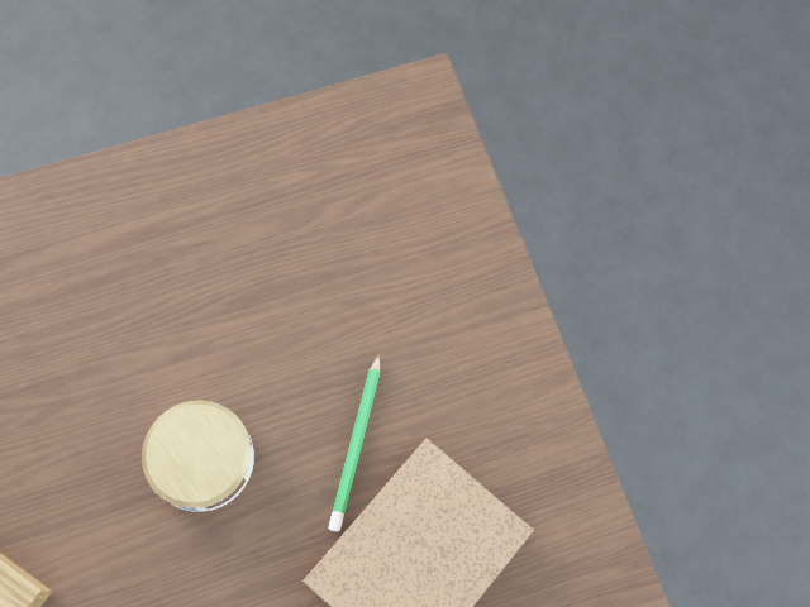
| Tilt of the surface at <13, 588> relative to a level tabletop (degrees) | 0° |
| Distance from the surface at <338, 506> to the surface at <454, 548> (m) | 0.098 m |
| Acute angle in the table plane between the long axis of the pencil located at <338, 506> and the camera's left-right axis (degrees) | 77° |
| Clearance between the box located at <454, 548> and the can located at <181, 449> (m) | 0.085 m |
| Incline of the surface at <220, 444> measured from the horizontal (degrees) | 0° |
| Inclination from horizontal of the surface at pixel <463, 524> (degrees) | 0° |
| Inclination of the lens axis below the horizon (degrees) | 72° |
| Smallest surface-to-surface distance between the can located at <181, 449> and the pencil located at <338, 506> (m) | 0.071 m |
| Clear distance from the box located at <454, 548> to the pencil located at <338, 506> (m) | 0.005 m |
